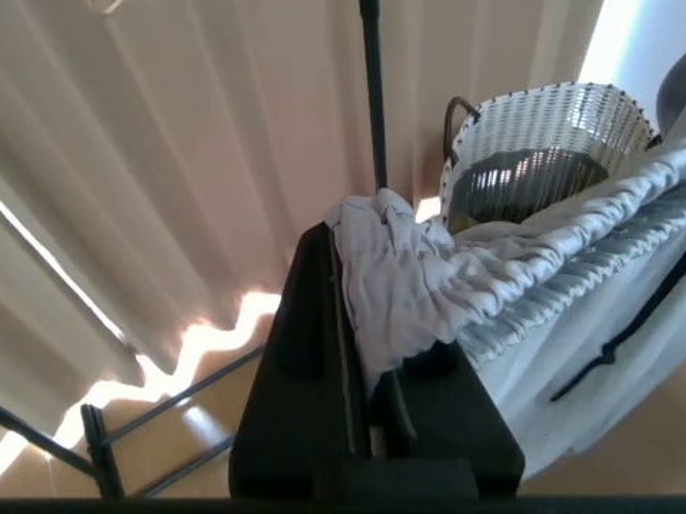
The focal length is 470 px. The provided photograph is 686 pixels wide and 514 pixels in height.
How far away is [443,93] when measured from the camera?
3.614 feet

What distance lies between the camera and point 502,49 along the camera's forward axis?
44.10 inches

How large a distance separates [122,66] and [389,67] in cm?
51.8

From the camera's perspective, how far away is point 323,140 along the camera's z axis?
1007mm

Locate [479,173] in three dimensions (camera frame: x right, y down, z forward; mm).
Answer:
(301, -187, 1069)

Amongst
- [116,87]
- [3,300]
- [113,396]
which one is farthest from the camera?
[113,396]

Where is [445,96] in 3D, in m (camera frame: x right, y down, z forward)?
(0.235, -0.375, 1.109)

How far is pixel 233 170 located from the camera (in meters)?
0.93

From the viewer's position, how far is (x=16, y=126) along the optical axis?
67.8 cm

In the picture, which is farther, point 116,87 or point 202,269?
point 202,269

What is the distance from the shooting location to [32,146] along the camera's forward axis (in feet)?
2.32

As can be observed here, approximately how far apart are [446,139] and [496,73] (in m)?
0.43

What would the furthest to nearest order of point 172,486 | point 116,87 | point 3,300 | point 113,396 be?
point 113,396 > point 172,486 > point 3,300 > point 116,87

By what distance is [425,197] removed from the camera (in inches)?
51.50

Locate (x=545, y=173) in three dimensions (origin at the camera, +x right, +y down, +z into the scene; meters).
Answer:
(0.461, -0.193, 1.110)

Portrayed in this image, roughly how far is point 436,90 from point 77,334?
3.121ft

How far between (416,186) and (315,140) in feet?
1.21

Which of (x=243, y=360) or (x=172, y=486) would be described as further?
(x=243, y=360)

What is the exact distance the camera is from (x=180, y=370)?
115.0cm

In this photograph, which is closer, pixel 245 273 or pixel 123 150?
pixel 123 150

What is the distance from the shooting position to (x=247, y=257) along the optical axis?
3.639 ft

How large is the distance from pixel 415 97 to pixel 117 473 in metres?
1.08

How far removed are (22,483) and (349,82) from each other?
1160mm
